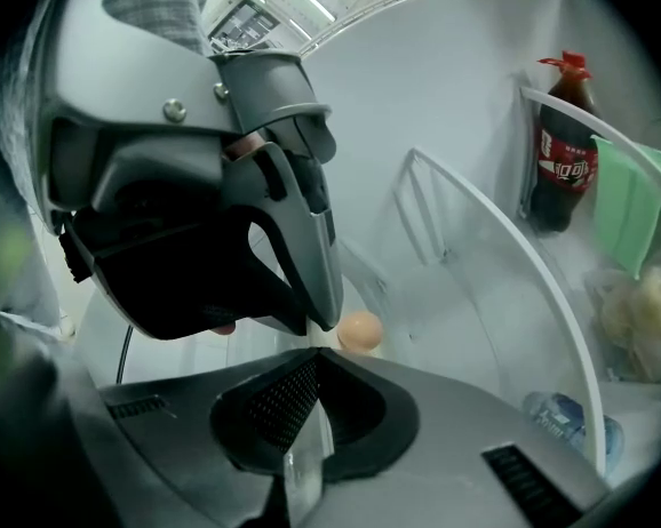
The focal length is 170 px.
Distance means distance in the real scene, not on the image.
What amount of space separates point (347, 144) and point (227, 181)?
14.5 cm

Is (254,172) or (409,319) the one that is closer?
(254,172)

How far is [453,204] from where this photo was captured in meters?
0.247

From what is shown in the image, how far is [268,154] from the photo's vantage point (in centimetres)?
7.4

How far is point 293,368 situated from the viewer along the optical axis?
2.49 inches

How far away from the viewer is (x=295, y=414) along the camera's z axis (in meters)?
0.062

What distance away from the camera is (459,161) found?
7.50 inches

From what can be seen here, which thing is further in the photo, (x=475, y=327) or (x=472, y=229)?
(x=472, y=229)

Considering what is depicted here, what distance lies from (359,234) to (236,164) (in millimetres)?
229

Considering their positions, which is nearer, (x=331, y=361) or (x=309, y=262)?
(x=331, y=361)

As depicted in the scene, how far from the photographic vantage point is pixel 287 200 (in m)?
0.087

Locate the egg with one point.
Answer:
(358, 332)

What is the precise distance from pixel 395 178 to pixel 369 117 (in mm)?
85

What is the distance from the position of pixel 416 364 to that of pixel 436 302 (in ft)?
0.444

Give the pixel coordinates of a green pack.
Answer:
[635,208]

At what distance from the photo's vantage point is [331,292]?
108 mm

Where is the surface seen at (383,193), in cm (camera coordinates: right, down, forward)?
(7.3, -9.7, 22.6)

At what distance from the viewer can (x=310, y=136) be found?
0.092 m

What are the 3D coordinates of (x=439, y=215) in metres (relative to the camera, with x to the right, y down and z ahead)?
(0.183, -0.081, 0.261)

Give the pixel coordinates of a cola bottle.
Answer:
[558, 150]
